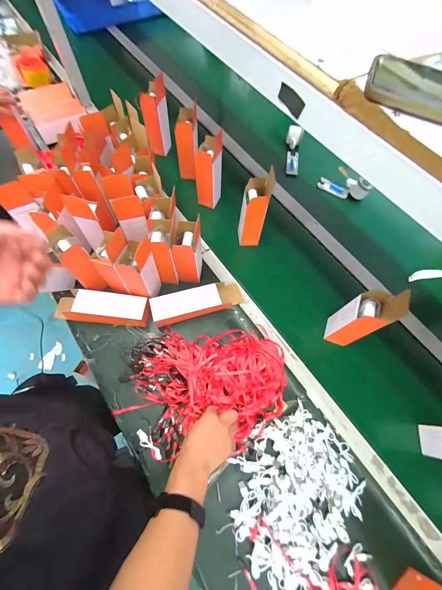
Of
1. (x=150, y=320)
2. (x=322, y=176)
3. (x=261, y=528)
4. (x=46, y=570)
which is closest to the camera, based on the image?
(x=46, y=570)

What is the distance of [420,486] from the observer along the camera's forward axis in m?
0.682

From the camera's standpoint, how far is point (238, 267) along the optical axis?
2.829ft

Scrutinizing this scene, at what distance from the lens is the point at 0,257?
326mm

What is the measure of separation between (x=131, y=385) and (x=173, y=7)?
701 mm

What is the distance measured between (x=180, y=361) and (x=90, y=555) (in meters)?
0.371

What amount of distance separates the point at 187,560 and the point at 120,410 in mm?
352

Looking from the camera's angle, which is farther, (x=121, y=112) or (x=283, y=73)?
(x=121, y=112)

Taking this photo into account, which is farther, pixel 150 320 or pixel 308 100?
pixel 150 320

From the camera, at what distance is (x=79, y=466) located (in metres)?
0.322

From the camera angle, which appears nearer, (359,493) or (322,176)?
(359,493)

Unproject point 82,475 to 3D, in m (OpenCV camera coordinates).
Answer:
(-0.165, 0.215, 0.318)

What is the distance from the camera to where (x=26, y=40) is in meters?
1.158

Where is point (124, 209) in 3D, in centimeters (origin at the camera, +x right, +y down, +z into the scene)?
(-22.1, -19.6, 60.9)

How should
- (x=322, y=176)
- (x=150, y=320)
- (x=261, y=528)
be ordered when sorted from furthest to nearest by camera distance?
(x=322, y=176)
(x=150, y=320)
(x=261, y=528)

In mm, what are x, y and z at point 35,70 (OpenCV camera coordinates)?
(-780, -939, 1120)

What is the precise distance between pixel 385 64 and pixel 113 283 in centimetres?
64.9

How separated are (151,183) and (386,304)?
2.012ft

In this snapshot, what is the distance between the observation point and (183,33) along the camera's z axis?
1367 millimetres

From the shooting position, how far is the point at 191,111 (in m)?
0.761

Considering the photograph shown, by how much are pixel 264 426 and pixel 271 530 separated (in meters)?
0.184

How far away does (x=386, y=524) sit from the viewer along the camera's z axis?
1.816 ft

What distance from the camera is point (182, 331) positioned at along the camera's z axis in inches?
28.47
